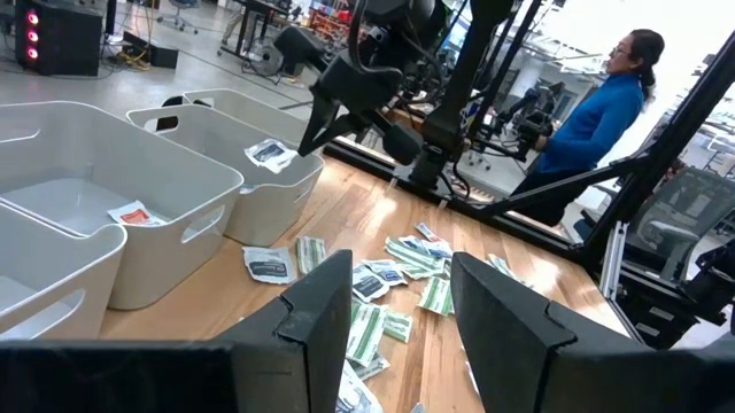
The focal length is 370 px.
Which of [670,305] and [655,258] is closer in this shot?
[670,305]

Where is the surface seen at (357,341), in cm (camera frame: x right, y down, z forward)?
(-1.2, 11.3, 32.5)

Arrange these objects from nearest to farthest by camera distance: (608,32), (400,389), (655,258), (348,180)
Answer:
1. (400,389)
2. (348,180)
3. (655,258)
4. (608,32)

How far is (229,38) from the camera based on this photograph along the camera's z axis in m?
4.017

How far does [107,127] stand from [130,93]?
8.745 feet

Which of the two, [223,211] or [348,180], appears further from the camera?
[348,180]

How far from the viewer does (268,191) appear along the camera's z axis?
0.374 m

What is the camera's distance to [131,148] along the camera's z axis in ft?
1.221

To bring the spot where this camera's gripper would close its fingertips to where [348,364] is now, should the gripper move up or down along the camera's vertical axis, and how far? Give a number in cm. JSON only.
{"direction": "down", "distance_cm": 10.4}

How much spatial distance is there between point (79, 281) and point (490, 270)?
21.6 cm

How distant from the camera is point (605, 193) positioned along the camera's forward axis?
743 millimetres

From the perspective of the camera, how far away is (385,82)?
345 millimetres

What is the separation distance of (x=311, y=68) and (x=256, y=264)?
21.1 centimetres

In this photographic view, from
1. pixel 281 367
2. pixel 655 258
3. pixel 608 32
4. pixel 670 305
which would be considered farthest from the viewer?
pixel 608 32

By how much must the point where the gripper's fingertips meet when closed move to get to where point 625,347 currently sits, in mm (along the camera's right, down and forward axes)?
(29, 2, -52)

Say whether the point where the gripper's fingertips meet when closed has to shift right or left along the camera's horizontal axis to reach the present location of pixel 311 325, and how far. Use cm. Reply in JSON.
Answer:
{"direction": "left", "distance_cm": 2.0}

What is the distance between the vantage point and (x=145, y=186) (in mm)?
387

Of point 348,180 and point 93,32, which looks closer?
point 348,180

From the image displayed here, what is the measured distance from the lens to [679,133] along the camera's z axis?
619 millimetres

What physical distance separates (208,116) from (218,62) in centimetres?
376.7

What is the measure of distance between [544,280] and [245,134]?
0.504m

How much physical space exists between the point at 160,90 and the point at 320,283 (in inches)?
128.34

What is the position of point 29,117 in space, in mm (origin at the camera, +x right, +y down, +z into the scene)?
(-303, -84, 326)

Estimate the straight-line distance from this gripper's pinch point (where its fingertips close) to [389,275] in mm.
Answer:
340

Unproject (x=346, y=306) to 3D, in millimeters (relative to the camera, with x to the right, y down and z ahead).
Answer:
(-6, 24, 93)

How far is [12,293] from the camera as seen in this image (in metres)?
0.256

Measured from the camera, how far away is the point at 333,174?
2.230 feet
